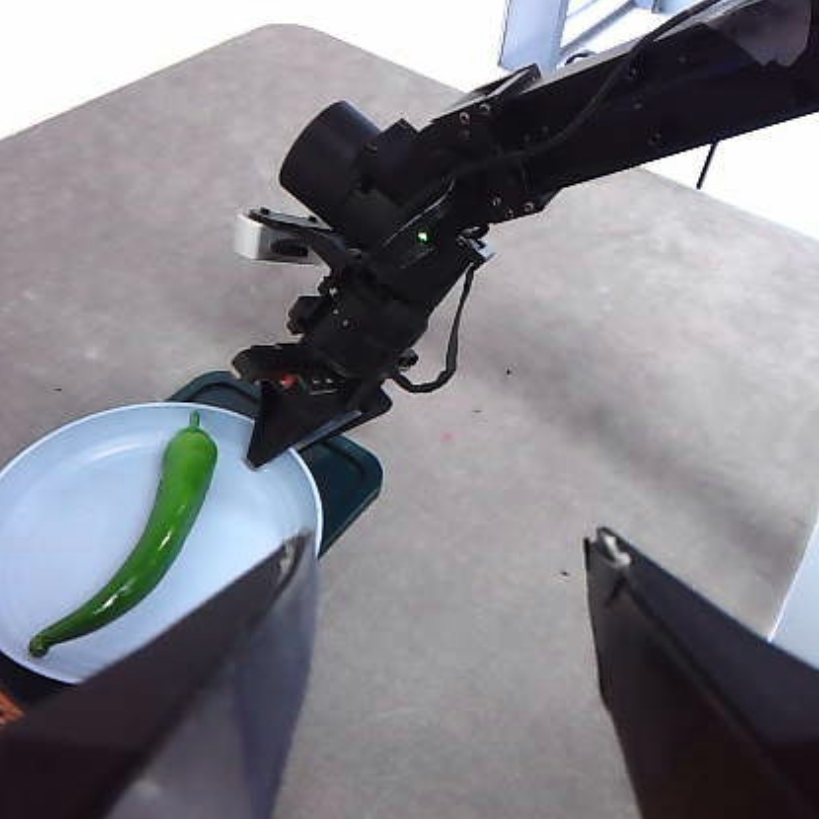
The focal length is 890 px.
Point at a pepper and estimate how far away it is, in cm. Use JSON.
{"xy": [192, 448], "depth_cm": 57.4}
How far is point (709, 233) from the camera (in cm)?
88.1
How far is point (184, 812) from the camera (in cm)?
8.3
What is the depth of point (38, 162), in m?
0.815
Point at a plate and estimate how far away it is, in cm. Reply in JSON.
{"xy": [56, 521], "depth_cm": 54.8}
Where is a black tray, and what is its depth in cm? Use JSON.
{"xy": [346, 468], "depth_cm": 60.9}
